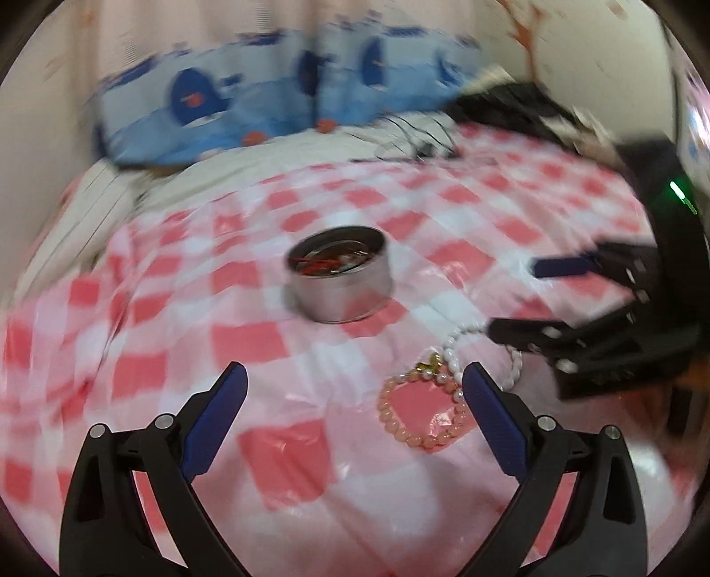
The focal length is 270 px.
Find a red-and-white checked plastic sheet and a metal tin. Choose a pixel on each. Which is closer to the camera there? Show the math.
Red-and-white checked plastic sheet: at (306, 488), depth ~ 11.8 cm
Metal tin: at (349, 295), depth ~ 22.5 cm
Depths: 11.8 < 22.5
Closer: red-and-white checked plastic sheet
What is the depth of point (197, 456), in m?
0.06
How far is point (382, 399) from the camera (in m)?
0.17
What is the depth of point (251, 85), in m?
0.74
